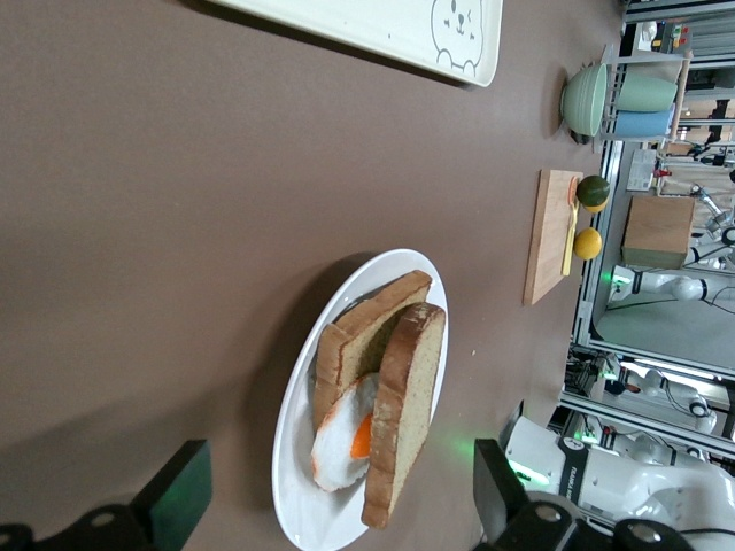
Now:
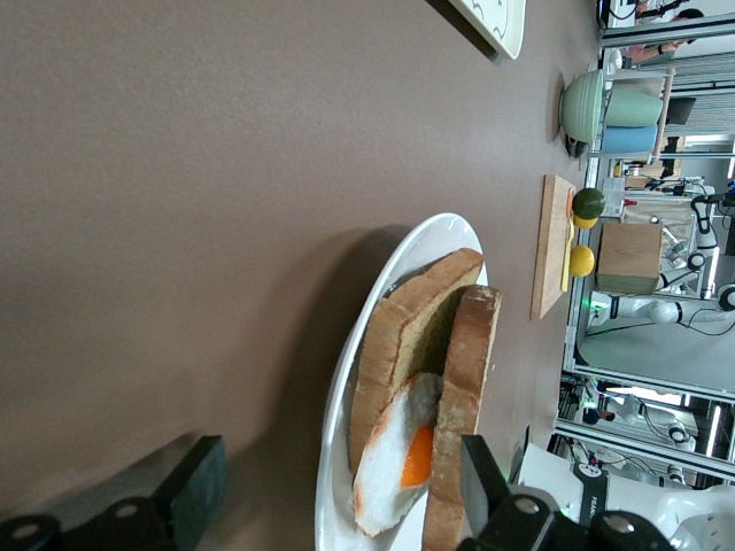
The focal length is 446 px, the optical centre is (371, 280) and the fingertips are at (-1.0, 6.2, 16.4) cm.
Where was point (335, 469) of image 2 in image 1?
[299, 441]
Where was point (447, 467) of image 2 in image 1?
[380, 446]
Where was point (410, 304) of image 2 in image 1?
[352, 328]
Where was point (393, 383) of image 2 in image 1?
[341, 384]
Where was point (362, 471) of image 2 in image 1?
[316, 446]
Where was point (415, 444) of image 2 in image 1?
[362, 427]
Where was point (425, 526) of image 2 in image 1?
[366, 487]
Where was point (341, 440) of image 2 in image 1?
[307, 420]
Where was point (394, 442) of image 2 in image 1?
[343, 426]
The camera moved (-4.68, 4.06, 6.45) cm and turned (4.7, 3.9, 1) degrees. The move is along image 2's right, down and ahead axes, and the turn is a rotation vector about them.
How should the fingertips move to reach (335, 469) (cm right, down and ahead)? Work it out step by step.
Same point in image 1: (299, 441)
Lens distortion: small
Corrected for the turn = (299, 441) rotated by (-4.7, -3.9, -1) degrees = (268, 488)
Disparity in x = 268 − 335 = -67 px
Pixels from centre = 268 − 371 = -103 px
Depth = (focal length × move right − pixels from centre × move ahead) / disparity = (446 × (-4.68) − (-103) × 6.45) / (-67) = (-2087.28 − (-664.35)) / (-67) = -1422.93 / (-67) = 21.2 cm
Right of the camera = (x − centre x) × depth / focal length = (335 − 371) × 21.2 / 446 = -1.7 cm
Down from the camera = (y − centre y) × depth / focal length = (469 − 280) × 21.2 / 446 = 9.0 cm
Offset = (right, down, depth) − fingertips = (-1.7, 9.0, 21.2) − (-1.0, 6.2, 16.4) = (-0.7, 2.8, 4.8) cm
Between the fingers? no
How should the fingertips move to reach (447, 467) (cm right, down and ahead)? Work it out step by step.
Same point in image 1: (380, 446)
Lens distortion: small
Corrected for the turn = (380, 446) rotated by (-4.7, -3.9, -1) degrees = (353, 489)
Disparity in x = 353 − 447 = -94 px
Pixels from centre = 353 − 371 = -18 px
Depth = (focal length × move right − pixels from centre × move ahead) / disparity = (446 × (-4.68) − (-18) × 6.45) / (-94) = (-2087.28 − (-116.1)) / (-94) = -1971.18 / (-94) = 21.0 cm
Right of the camera = (x − centre x) × depth / focal length = (447 − 371) × 21.0 / 446 = 3.6 cm
Down from the camera = (y − centre y) × depth / focal length = (467 − 280) × 21.0 / 446 = 8.8 cm
Offset = (right, down, depth) − fingertips = (3.6, 8.8, 21.0) − (-1.0, 6.2, 16.4) = (4.6, 2.6, 4.6) cm
Between the fingers? no
